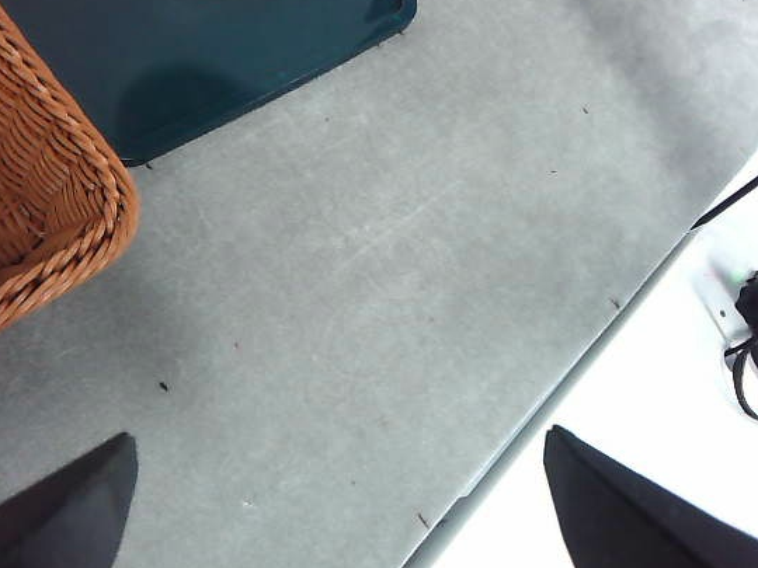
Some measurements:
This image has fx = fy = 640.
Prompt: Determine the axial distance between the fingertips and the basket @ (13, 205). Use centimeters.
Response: Estimated 20.1 centimeters.

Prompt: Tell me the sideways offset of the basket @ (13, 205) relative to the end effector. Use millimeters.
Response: Probably 161 millimeters to the left.

